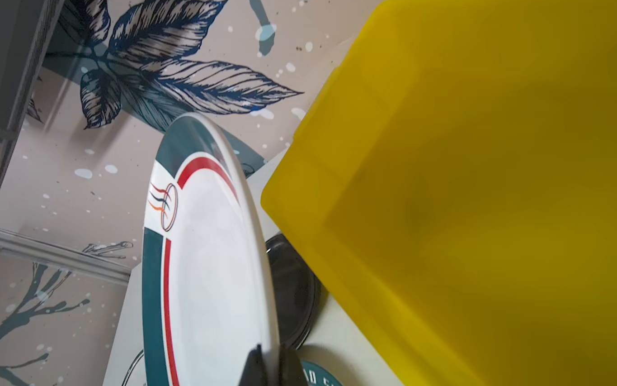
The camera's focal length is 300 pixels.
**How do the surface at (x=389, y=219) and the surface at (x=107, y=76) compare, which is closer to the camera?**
surface at (x=389, y=219)

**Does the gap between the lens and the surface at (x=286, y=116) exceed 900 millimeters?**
no

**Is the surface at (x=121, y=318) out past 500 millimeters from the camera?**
yes

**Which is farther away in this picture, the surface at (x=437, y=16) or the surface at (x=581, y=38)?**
surface at (x=437, y=16)

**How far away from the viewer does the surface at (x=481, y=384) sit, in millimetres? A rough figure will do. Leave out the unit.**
229

